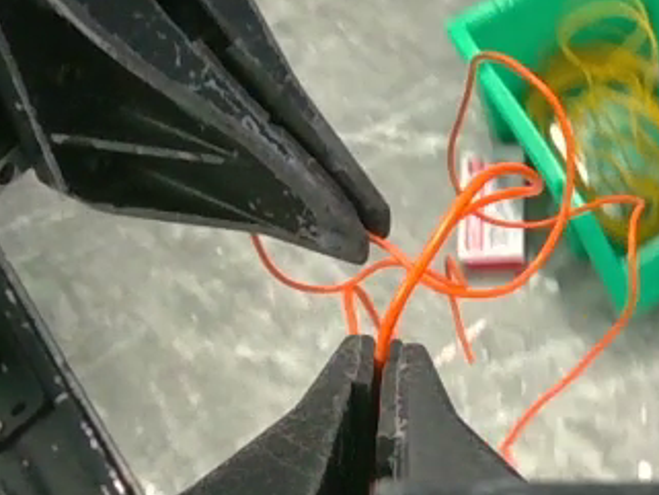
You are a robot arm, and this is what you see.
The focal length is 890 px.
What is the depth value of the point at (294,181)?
20.7 cm

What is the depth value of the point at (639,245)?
46.2 cm

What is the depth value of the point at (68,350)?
58.0 cm

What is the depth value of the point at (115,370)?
56.2 cm

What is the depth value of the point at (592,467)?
44.8 cm

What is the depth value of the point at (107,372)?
56.4 cm

